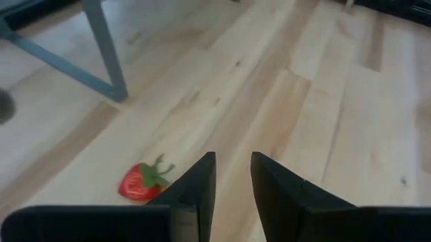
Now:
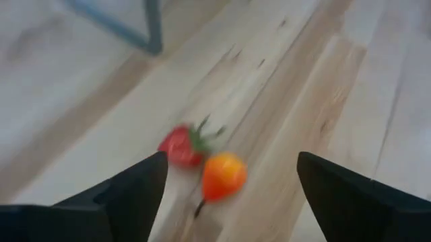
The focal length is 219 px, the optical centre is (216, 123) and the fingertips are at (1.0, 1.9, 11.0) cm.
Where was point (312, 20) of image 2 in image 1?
[263, 59]
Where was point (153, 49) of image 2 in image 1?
[119, 97]
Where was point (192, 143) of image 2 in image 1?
[148, 178]
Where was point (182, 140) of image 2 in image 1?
[138, 176]
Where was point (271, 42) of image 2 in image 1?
[226, 82]
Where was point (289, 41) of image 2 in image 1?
[243, 79]
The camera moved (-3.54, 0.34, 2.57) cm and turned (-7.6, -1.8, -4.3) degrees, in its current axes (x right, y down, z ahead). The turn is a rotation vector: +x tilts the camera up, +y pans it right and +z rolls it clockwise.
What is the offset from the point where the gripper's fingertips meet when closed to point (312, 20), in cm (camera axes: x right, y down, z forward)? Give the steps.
In image 1: (263, 59)
Lens distortion: small
With the camera's turn undone = (263, 59) rotated by (7.6, 1.8, 4.3) degrees = (279, 30)
Disparity in x = 279 - 312 = -33 px
Pixels from centre = 279 - 216 = 63 px
Depth = (focal length × move right - pixels from centre × move ahead) / disparity = (219 × (-3.54) - 63 × 2.57) / (-33) = (-775.26 - 161.91) / (-33) = -937.17 / (-33) = 28.4 cm
Right of the camera ≈ 12.5 cm
Down from the camera ≈ -13.5 cm
From the fingertips = (right, down, depth) - fingertips = (12.5, -13.5, 28.4) - (1.0, 1.9, 11.0) = (11.5, -15.4, 17.4) cm
Would closing now pinch that exact spot? no
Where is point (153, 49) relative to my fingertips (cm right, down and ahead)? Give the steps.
In image 1: (119, 97)
Lens distortion: small
With the camera's turn undone = (119, 97) rotated by (7.6, 1.8, 4.3) degrees = (128, 60)
Disparity in x = 128 - 153 = -25 px
Pixels from centre = 128 - 216 = -88 px
Depth = (focal length × move right - pixels from centre × move ahead) / disparity = (219 × (-3.54) - (-88) × 2.57) / (-25) = (-775.26 - (-226.16)) / (-25) = -549.1 / (-25) = 22.0 cm
Right of the camera = (x - centre x) × depth / focal length = (153 - 216) × 22.0 / 219 = -6.3 cm
Down from the camera = (y - centre y) × depth / focal length = (49 - 123) × 22.0 / 219 = -7.4 cm
From the fingertips = (right, down, depth) - fingertips = (-6.3, -7.4, 22.0) - (1.0, 1.9, 11.0) = (-7.3, -9.3, 11.0) cm
Would closing now pinch that exact spot? no
